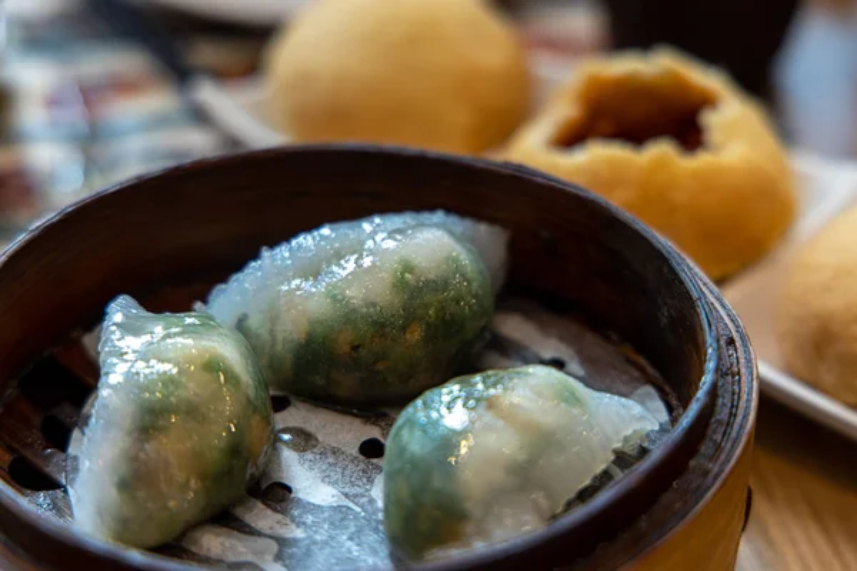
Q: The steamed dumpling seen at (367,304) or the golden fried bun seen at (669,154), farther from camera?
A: Farther: the golden fried bun
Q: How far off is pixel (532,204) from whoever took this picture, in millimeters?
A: Estimated at 295 millimeters.
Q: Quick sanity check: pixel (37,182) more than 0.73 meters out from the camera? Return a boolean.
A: False
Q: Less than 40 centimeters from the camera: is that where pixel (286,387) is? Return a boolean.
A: True
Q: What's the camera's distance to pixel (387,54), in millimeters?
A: Estimated at 440 millimeters.
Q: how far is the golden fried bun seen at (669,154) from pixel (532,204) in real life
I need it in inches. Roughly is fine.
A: About 4 inches apart.
